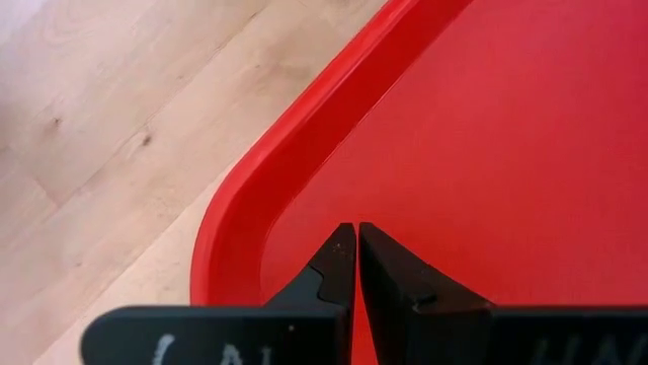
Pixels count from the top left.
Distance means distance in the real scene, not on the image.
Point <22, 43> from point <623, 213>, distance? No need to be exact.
0.30 m
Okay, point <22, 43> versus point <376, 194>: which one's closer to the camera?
point <376, 194>
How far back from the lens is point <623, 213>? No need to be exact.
0.13 m
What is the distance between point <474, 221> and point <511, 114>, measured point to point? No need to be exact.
0.05 m
